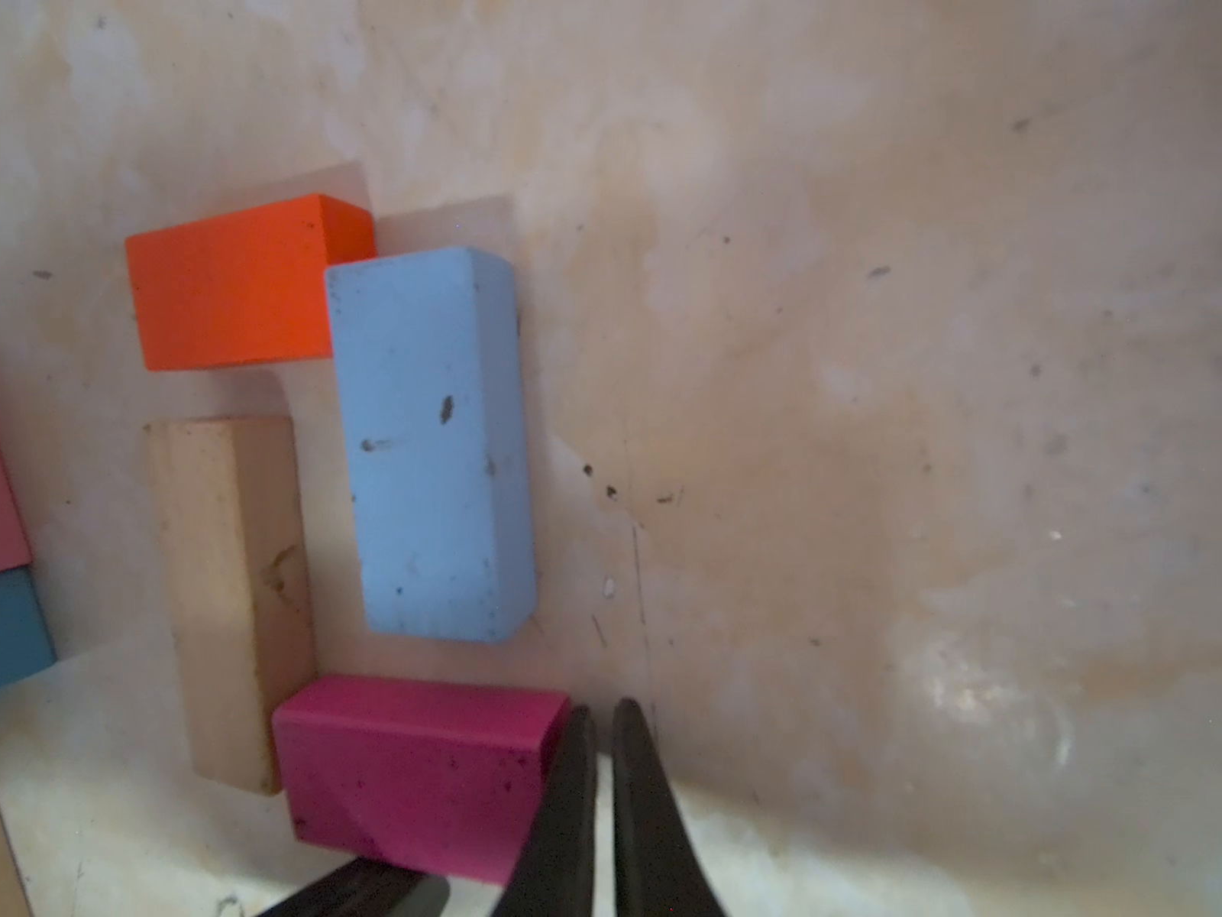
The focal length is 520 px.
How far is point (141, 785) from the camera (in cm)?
14.6
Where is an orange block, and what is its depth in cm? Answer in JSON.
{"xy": [223, 275], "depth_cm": 9.5}
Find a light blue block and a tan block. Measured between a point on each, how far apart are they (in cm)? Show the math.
Light blue block: at (427, 348), depth ≈ 8.2 cm
Tan block: at (223, 466), depth ≈ 10.1 cm
Offset across the image ≈ 5.0 cm
Depth offset = 10.1 − 8.2 = 1.9 cm
Distance = √(offset across the image² + depth offset²) = √(5.0² + 1.9²) = 5.3 cm
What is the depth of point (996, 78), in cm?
6.7
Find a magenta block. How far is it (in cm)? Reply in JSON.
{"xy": [416, 766], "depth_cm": 9.5}
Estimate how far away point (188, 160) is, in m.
0.110
